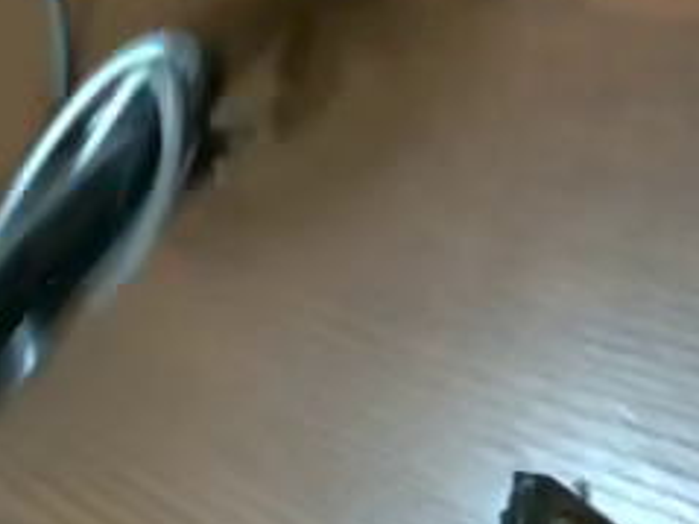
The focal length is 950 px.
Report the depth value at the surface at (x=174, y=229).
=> About 26.6 cm from the camera.
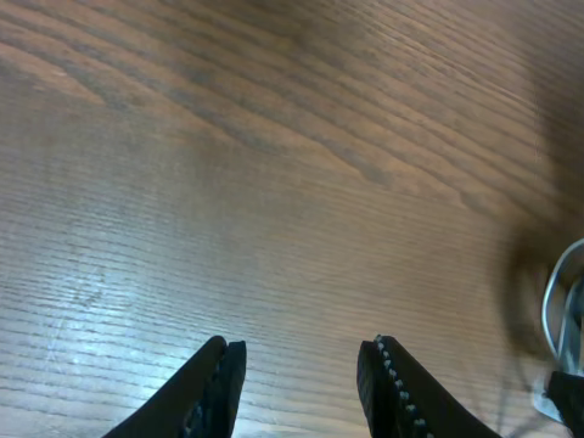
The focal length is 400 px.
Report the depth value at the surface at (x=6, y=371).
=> About 22.3 cm from the camera.
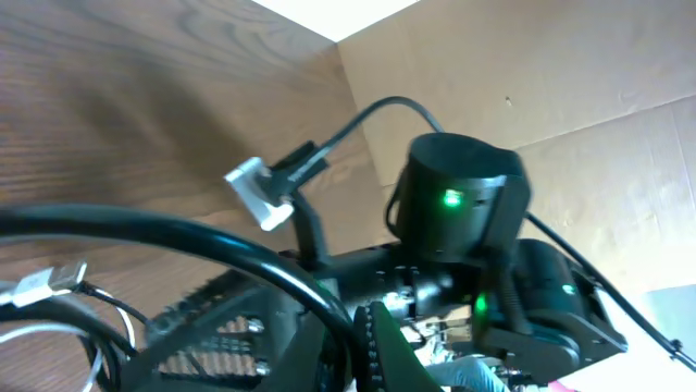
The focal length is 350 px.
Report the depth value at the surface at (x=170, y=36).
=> About 42.2 cm from the camera.
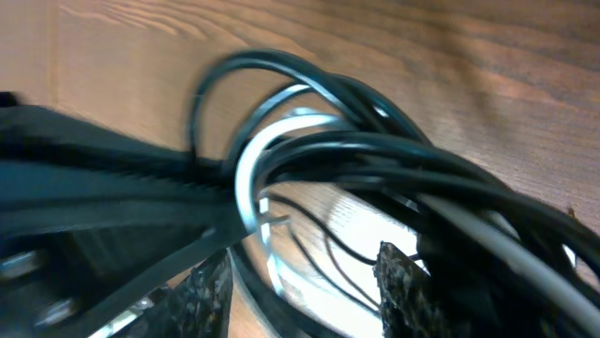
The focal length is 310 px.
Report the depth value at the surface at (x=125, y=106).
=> About 49.6 cm from the camera.
